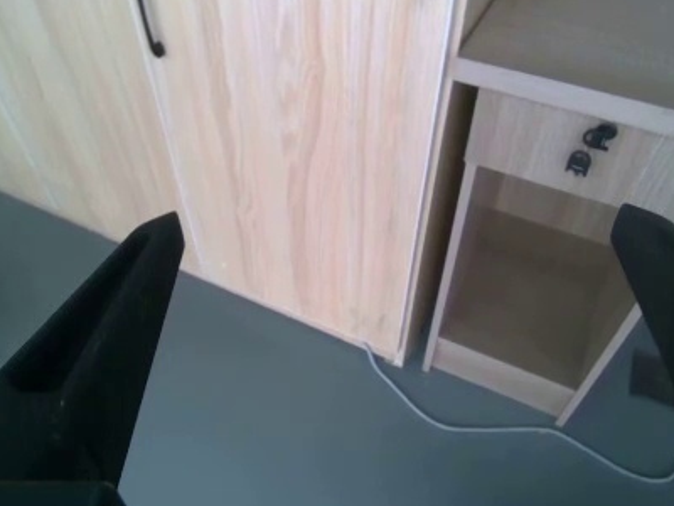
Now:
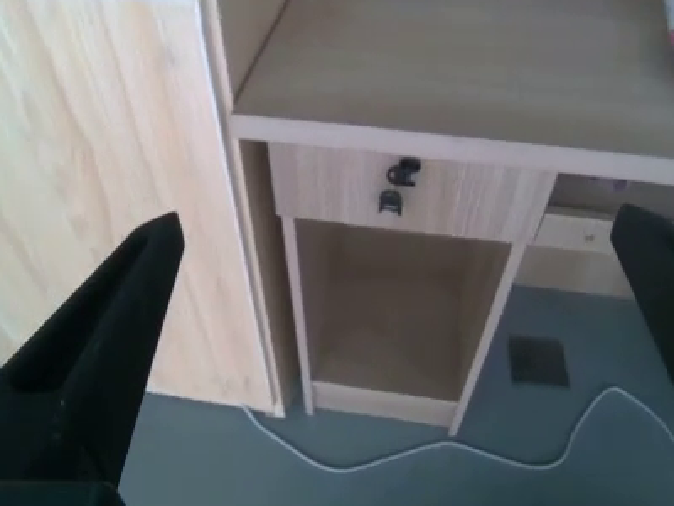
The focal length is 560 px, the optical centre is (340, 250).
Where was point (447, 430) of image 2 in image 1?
[555, 419]
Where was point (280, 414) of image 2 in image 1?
[399, 363]
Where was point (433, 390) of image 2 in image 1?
[554, 373]
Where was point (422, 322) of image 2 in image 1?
[552, 311]
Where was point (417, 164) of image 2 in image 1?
[614, 131]
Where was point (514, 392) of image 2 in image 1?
[630, 402]
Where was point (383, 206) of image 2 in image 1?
[570, 166]
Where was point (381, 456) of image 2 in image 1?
[486, 425]
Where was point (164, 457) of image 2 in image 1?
[290, 374]
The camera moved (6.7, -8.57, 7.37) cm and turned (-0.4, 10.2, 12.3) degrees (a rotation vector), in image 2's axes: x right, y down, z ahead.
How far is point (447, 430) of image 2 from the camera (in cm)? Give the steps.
Match in image 1: (555, 419)
Lens distortion: small
Corrected for the turn = (555, 419) rotated by (0.4, -10.2, -12.3) degrees = (476, 369)
Parallax in y = 369 - 430 = -61 px
Pixels from centre = 369 - 250 = 119 px
Depth = (focal length · move down - pixels from centre · move ahead) / parallax = (560 · (-8.57) - 119 · 7.37) / (-61) = (-4799.2 - 877.03) / (-61) = -5676.23 / (-61) = 93.1 cm
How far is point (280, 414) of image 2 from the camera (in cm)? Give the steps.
Match in image 1: (399, 363)
Lens distortion: small
Corrected for the turn = (399, 363) rotated by (0.4, -10.2, -12.3) degrees = (322, 354)
Parallax in y = 354 - 414 = -60 px
Pixels from centre = 354 - 250 = 104 px
Depth = (focal length · move down - pixels from centre · move ahead) / parallax = (560 · (-8.57) - 104 · 7.37) / (-60) = (-4799.2 - 766.48) / (-60) = -5565.68 / (-60) = 92.8 cm
